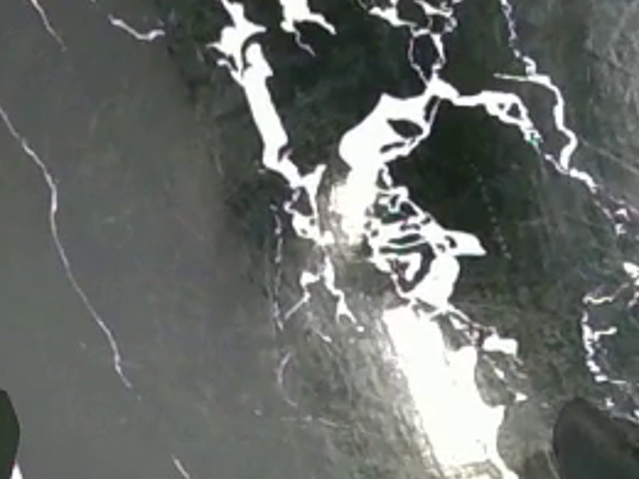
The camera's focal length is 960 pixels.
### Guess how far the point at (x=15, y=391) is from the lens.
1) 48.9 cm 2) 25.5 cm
2) 25.5 cm

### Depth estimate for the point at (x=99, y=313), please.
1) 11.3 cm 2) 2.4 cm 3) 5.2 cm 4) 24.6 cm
4) 24.6 cm

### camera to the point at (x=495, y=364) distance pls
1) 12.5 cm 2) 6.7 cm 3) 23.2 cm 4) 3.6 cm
3) 23.2 cm

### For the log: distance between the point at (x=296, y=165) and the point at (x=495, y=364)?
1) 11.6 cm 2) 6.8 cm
2) 6.8 cm

